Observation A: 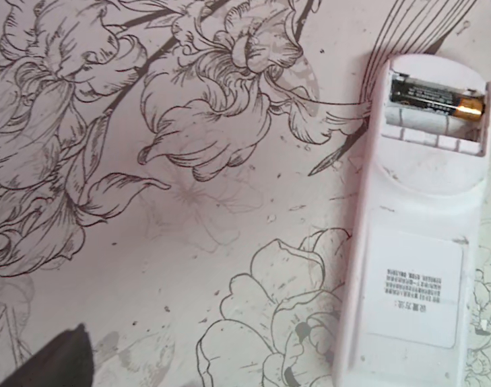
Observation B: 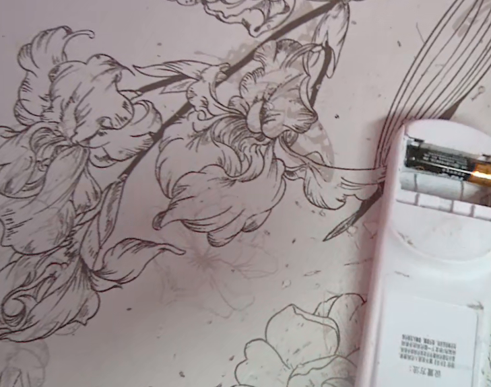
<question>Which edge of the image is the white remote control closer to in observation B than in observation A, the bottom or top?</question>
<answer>bottom</answer>
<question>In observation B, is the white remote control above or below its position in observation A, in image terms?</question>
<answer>below</answer>
